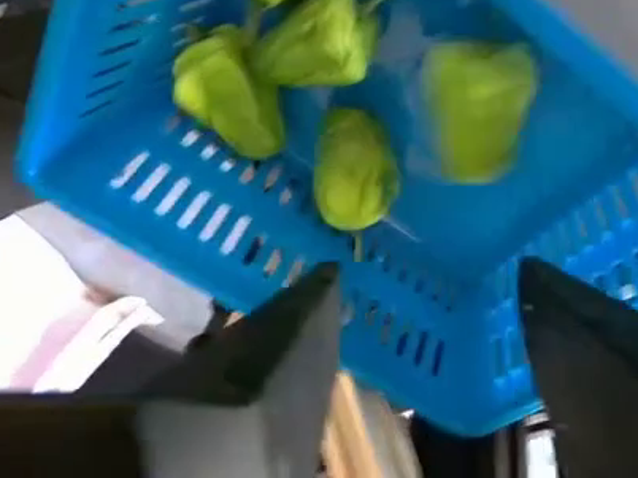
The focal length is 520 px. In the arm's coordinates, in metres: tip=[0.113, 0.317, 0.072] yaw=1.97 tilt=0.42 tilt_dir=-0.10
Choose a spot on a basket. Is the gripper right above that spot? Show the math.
Basket: pixel (621, 202)
Going straight down, the gripper lands at: (466, 141)
Gap right in the image ≈ 0.049 m
Gap up in the image ≈ -0.022 m
Image right, in the arm's axes = (cos(yaw), sin(yaw)) = (cos(1.97), sin(1.97)) = (-0.389, 0.921)
Image up, in the arm's axes = (-sin(yaw), cos(yaw)) = (-0.921, -0.389)
Move = gap right × image right + gap up × image up = 0.049 × (-0.389, 0.921) + (-0.022) × (-0.921, -0.389) = (0.001, 0.054) m
New position = tip + move = (0.113, 0.317) + (0.001, 0.054) = (0.114, 0.371) m
Length of the move = √(0.001² + 0.054²) = 0.054 m
Lined up (within 0.02 m)? 0.054 ≥ 0.02, so no
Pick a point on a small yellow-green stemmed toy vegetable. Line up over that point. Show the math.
Small yellow-green stemmed toy vegetable: pixel (480, 78)
Going straight down, the gripper lands at: (466, 141)
Gap right in the image ≈ 0.001 m
Gap up in the image ≈ 0.019 m
Image right, in the arm's axes = (cos(yaw), sin(yaw)) = (cos(1.97), sin(1.97)) = (-0.389, 0.921)
Image up, in the arm's axes = (-sin(yaw), cos(yaw)) = (-0.921, -0.389)
Move = gap right × image right + gap up × image up = 0.001 × (-0.389, 0.921) + 0.019 × (-0.921, -0.389) = (-0.018, -0.006) m
New position = tip + move = (0.113, 0.317) + (-0.018, -0.006) = (0.095, 0.311) m
Length of the move = √((-0.018)² + (-0.006)²) = 0.019 m
Lined up already (within 0.02 m)? 0.019 < 0.02, so yes
